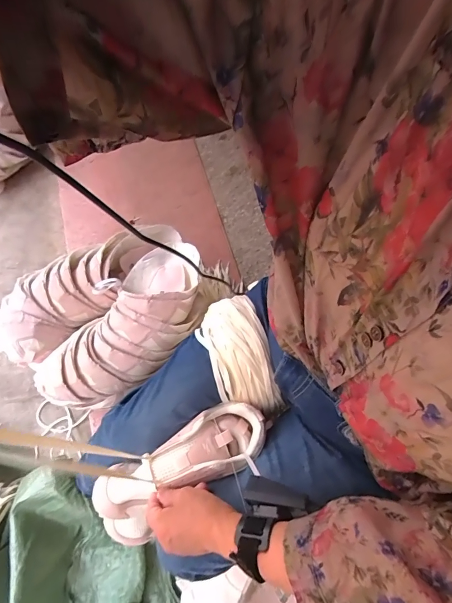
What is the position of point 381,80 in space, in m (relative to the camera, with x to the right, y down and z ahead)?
(0.090, -0.127, 0.195)

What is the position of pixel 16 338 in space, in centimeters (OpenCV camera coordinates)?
(-42.6, 7.6, 69.1)

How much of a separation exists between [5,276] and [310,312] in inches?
43.58

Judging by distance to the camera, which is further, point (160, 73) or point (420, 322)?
point (420, 322)

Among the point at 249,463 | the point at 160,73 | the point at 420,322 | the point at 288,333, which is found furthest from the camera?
the point at 249,463

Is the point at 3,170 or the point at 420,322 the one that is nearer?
the point at 420,322

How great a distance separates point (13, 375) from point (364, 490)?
0.945 meters

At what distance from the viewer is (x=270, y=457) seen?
45.6 cm

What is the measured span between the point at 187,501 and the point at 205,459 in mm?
84

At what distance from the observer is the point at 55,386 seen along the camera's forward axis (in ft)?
2.258

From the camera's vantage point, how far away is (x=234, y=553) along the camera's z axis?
1.047 ft

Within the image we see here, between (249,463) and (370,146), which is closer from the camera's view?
(370,146)

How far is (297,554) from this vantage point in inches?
11.44

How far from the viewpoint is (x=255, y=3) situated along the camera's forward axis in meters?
0.170

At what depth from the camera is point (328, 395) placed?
0.373 metres

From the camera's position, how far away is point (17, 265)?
1105mm

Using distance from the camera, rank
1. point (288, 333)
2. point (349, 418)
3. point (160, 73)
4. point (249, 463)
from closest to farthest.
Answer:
point (160, 73), point (349, 418), point (288, 333), point (249, 463)

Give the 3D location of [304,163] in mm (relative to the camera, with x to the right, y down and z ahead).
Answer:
(52, -92, 227)

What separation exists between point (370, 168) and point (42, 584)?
3.034ft

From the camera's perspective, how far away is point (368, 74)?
0.192 m

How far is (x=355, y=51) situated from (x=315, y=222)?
0.104 metres

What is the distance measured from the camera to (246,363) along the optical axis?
0.481 meters

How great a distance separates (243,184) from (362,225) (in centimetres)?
103.1
